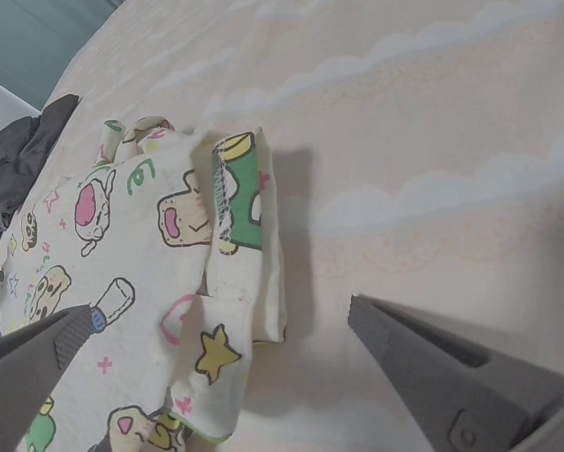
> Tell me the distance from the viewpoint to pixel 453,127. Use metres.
0.096m
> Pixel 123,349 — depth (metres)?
0.101m
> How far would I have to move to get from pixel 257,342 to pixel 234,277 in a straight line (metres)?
0.026m
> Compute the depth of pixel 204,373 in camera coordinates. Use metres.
0.092m
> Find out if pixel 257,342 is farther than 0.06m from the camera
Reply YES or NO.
YES
